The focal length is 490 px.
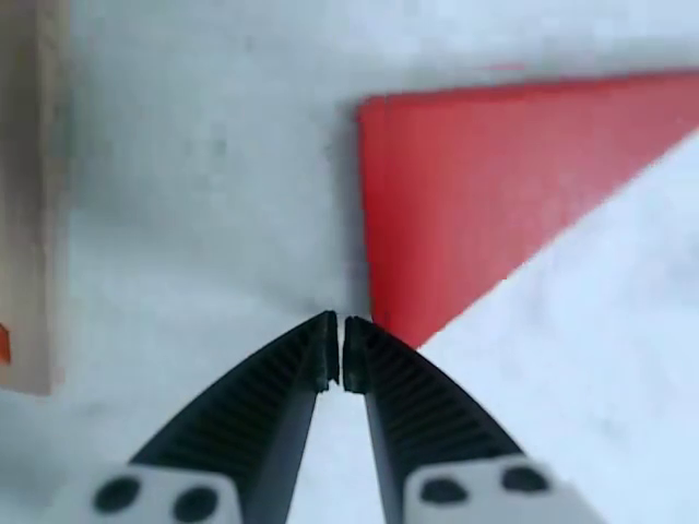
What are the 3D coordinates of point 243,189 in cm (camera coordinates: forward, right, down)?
(11.1, -2.6, -1.6)

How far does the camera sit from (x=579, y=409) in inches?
5.39

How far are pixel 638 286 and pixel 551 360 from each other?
0.028m

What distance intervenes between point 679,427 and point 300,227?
4.68 inches

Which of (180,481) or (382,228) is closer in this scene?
(180,481)

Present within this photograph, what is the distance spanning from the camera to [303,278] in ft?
0.398

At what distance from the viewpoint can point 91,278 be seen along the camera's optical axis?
0.125 metres

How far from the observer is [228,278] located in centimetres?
12.3

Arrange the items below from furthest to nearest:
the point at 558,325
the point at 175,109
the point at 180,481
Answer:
1. the point at 558,325
2. the point at 175,109
3. the point at 180,481

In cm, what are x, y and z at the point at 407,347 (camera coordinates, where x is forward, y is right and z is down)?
(11.3, 1.1, 2.0)

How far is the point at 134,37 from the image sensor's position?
96 millimetres

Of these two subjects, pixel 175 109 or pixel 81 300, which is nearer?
pixel 175 109

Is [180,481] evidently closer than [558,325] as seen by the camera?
Yes

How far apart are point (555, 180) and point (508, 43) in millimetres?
30

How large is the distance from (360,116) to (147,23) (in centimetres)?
4.4

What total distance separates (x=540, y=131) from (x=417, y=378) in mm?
56

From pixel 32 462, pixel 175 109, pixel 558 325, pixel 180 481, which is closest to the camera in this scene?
pixel 180 481

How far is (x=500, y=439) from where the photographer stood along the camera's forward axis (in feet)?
0.285

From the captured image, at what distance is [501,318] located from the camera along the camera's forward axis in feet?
0.405

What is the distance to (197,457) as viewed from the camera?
0.083 m

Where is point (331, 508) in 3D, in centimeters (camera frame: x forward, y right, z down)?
(16.5, -1.0, 8.2)

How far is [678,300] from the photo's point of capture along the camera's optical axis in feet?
0.385

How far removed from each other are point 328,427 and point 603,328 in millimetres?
81
